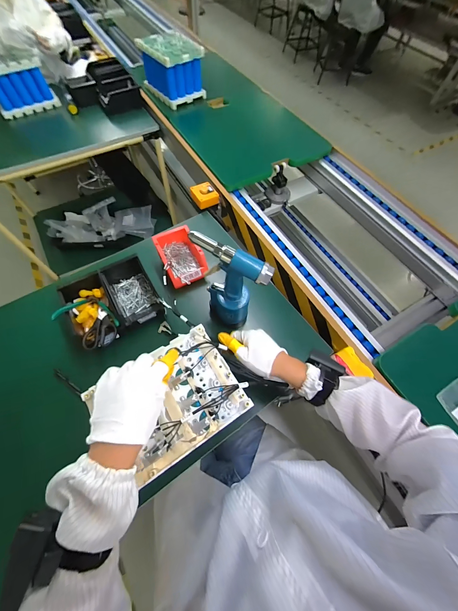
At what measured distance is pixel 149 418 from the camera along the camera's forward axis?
0.307 metres

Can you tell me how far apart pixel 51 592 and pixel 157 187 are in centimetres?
226.0

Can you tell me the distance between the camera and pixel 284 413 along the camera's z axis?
139.8 centimetres

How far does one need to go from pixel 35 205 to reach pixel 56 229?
113.9cm

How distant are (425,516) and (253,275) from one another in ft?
1.203

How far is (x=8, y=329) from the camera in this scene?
66.7cm

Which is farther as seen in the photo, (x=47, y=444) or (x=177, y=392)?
(x=47, y=444)

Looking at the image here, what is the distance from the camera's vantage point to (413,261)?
87.6cm

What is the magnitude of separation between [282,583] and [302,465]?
0.182 meters

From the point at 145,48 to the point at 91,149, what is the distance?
465 millimetres

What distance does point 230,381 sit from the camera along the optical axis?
1.419 ft

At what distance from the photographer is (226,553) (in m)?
0.326

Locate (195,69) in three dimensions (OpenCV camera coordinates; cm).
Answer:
(-14.8, -104.8, 106.0)

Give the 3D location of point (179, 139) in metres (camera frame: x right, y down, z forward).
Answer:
(-0.210, -0.702, 1.012)

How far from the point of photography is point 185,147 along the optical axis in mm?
1001

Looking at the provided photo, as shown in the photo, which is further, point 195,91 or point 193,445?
point 195,91

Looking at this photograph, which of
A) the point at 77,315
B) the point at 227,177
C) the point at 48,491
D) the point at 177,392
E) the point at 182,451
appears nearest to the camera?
the point at 48,491

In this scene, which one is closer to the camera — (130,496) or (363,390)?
(130,496)

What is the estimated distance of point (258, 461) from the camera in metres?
0.535

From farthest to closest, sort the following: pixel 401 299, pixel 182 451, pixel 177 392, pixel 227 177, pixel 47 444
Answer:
pixel 227 177, pixel 401 299, pixel 47 444, pixel 177 392, pixel 182 451

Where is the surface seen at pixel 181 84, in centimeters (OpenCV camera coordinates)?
(-21.2, -98.0, 105.7)

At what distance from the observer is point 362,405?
0.399 meters

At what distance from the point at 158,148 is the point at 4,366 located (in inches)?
45.98
